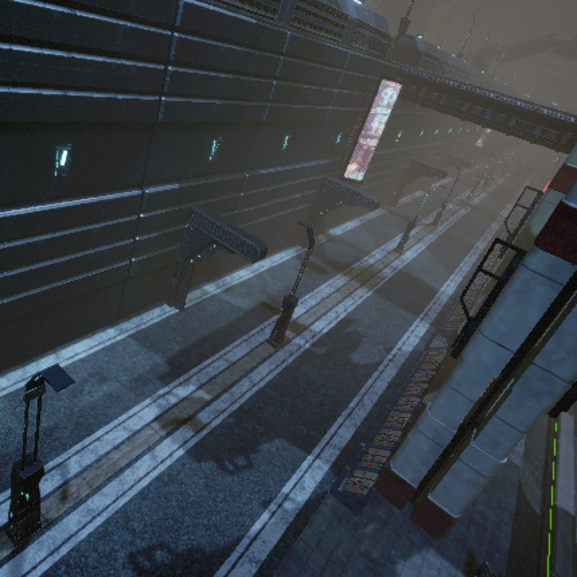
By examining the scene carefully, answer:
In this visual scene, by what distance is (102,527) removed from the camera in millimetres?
10980

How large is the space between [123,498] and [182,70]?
12.4m

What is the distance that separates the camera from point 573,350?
35.4 ft

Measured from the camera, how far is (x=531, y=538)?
17.1m

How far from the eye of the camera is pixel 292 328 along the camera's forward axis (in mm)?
20691

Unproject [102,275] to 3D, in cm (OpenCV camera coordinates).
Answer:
(-656, -50, 1443)

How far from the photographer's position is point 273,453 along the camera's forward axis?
14.7 meters

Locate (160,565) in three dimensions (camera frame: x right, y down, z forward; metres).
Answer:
(-3.17, 6.61, 10.87)

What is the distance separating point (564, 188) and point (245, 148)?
43.5ft

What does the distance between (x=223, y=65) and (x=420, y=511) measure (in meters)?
15.4

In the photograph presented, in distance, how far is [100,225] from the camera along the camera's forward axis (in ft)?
43.0

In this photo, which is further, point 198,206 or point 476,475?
point 198,206

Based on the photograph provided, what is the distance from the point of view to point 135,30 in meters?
10.3

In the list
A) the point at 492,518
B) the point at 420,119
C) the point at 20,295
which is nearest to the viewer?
the point at 20,295

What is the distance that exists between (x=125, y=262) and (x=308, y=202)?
14.0 metres

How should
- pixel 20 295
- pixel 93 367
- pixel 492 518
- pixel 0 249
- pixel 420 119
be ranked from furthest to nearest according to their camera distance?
pixel 420 119 > pixel 492 518 > pixel 93 367 > pixel 20 295 > pixel 0 249

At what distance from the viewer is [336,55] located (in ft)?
65.1

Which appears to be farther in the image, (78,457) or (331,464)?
(331,464)

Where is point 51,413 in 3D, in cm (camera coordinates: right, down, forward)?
(-727, 378, 1281)

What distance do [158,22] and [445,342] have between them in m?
20.6

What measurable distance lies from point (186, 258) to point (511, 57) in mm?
74917

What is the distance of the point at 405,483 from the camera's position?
46.7ft

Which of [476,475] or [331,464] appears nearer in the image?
[476,475]
